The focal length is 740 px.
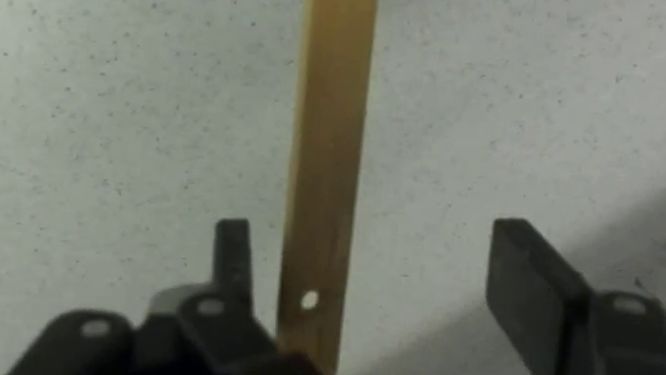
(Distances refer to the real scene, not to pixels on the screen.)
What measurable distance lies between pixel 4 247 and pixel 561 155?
30.1 centimetres

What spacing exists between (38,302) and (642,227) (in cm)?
36.2

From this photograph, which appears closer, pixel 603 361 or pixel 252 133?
pixel 603 361

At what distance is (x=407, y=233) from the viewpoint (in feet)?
1.430

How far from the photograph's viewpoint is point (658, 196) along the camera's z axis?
1.561 ft

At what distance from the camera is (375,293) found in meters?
0.464

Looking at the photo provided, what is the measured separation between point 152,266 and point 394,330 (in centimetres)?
17.6

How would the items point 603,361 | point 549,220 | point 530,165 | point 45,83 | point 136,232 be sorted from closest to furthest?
point 603,361, point 45,83, point 136,232, point 530,165, point 549,220

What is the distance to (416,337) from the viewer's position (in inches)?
19.92

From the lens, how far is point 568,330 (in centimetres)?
13.8

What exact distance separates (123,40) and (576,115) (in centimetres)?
24.1

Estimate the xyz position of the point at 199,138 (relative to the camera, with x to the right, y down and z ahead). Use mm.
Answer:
(-63, -23, 346)

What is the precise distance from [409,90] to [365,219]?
0.084 meters

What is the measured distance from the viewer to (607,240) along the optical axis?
490 mm

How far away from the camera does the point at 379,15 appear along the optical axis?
332 mm

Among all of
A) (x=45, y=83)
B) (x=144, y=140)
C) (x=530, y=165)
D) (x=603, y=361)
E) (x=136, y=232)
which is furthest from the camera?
(x=530, y=165)

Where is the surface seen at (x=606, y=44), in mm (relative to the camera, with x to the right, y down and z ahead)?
(132, -70, 385)

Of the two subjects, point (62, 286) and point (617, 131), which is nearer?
point (62, 286)

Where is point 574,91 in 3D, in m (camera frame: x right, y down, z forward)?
(0.121, -0.049, 0.400)

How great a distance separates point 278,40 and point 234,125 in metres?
0.048

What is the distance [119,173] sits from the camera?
1.129 feet

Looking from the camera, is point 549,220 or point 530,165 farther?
point 549,220

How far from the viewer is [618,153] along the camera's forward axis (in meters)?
0.442
